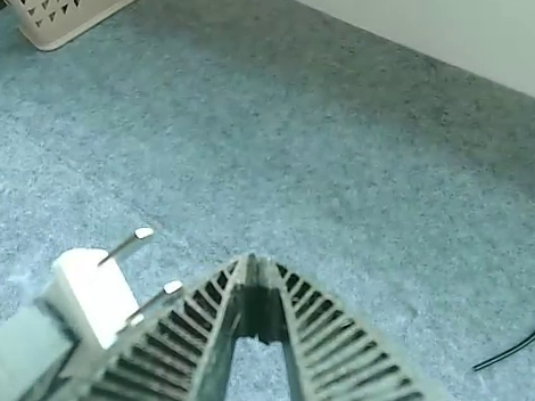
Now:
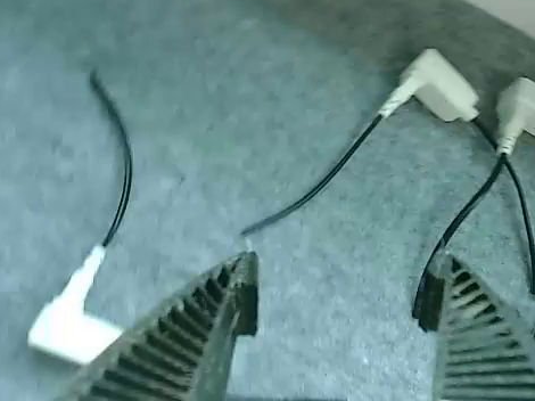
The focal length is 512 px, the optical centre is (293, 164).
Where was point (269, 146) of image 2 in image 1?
[491, 286]
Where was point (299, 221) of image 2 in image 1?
[528, 360]
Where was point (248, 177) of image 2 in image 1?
[474, 314]
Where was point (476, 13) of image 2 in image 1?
out of view
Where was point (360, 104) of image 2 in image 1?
out of view
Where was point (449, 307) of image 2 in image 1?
on the gripper
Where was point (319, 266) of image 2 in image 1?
out of view
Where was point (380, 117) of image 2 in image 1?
out of view
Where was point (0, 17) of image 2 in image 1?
[269, 178]
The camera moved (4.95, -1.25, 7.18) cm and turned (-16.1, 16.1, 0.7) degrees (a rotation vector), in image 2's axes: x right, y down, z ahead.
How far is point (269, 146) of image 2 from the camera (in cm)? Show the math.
Match in image 1: (491, 286)
Lens distortion: small
Corrected for the turn = (491, 286) rotated by (16.1, -16.1, -0.7) degrees = (335, 135)
Disparity in x = 335 - 269 = 66 px
Pixels from centre = 335 - 293 = 42 px
Depth = (focal length · move right - pixels from centre · move ahead) / disparity = (512 · 4.95 - 42 · 7.18) / 66 = (2534.4 - 301.56) / 66 = 2232.84 / 66 = 33.8 cm
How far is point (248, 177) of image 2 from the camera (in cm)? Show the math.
Match in image 1: (474, 314)
Lens distortion: small
Corrected for the turn = (474, 314) rotated by (16.1, -16.1, -0.7) degrees = (319, 160)
Disparity in x = 319 - 248 = 71 px
Pixels from centre = 319 - 293 = 26 px
Depth = (focal length · move right - pixels from centre · move ahead) / disparity = (512 · 4.95 - 26 · 7.18) / 71 = (2534.4 - 186.68) / 71 = 2347.72 / 71 = 33.1 cm
